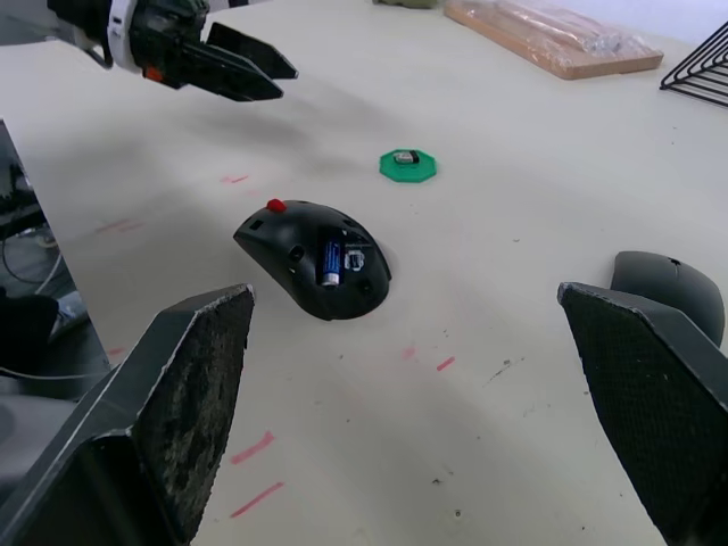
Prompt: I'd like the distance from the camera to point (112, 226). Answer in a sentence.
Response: By my estimate, point (112, 226) is 31.6 centimeters from the camera.

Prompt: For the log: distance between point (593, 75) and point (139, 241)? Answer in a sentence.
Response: Measured in 3D, the distance from point (593, 75) to point (139, 241) is 51.7 centimeters.

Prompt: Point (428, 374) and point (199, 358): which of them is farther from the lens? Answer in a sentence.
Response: Ranking point (428, 374) and point (199, 358) by depth, the farther comes out as point (428, 374).

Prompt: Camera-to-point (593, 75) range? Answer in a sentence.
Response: Seen from the camera, point (593, 75) lies at a depth of 51.8 centimeters.

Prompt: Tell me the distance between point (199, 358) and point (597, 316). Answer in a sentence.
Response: A straight line from point (199, 358) to point (597, 316) would be 7.4 centimeters long.

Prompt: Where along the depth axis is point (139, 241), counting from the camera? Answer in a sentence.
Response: In camera coordinates, point (139, 241) has a depth of 30.4 centimeters.

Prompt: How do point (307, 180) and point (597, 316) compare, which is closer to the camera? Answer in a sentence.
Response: Between point (307, 180) and point (597, 316), the one that comes first in depth is point (597, 316).

